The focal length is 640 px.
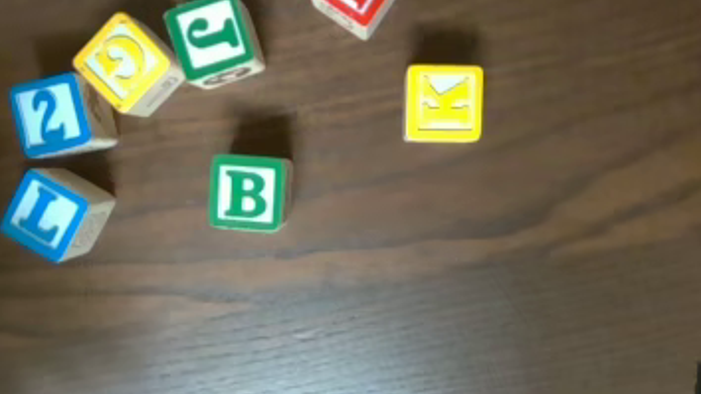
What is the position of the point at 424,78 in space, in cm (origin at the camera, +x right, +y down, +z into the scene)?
(3.0, -4.8, 26.3)

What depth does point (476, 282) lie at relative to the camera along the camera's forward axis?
0.298m

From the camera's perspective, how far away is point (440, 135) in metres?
0.265

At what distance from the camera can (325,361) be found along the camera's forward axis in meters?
0.302

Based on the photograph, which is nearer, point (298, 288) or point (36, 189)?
point (36, 189)

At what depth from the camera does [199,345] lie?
303mm

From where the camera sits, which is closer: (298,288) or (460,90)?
(460,90)

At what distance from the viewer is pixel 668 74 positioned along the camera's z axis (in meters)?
0.290

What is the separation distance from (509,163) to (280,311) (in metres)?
0.127

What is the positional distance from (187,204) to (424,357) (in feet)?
0.434

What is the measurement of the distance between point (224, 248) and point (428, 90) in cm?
11.9

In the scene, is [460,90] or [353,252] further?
[353,252]

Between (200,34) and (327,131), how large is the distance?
0.227ft

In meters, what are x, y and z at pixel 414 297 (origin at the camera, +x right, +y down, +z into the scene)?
(0.030, 0.048, 0.299)

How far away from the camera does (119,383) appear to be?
1.001 feet

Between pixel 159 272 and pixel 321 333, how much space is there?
82 millimetres

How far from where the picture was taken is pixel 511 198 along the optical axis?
0.295 m

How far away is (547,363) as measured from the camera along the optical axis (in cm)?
29.9

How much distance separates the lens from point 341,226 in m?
0.298

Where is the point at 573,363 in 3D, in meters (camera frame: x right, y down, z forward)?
(0.105, 0.079, 0.299)

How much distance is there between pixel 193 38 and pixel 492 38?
0.130 metres
